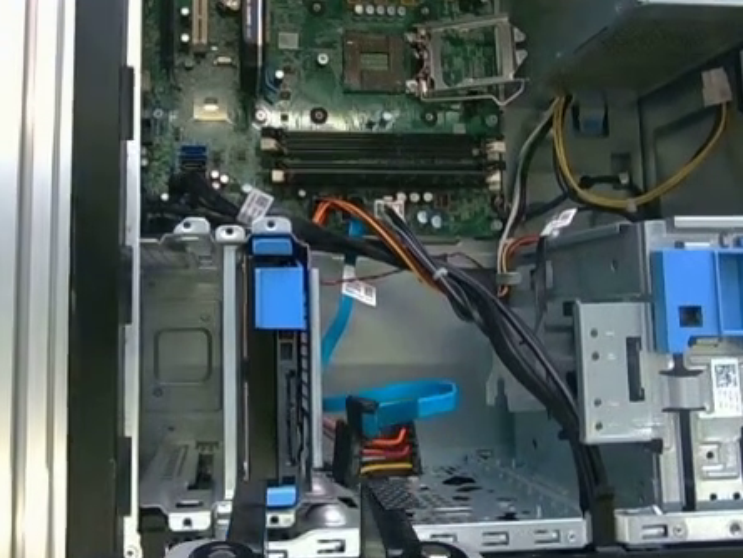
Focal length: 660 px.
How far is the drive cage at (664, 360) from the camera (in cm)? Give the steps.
Real size ≈ 14.0 cm
Endpoints: (664, 221), (664, 543)
Apparent size = 543 - 221 = 322 px
Distance from the camera = focal length · real size / apparent size = 660 · 14.0 / 322 = 28.7 cm
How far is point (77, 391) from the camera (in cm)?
25.8
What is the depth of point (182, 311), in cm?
43.4
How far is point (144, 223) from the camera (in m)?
0.412
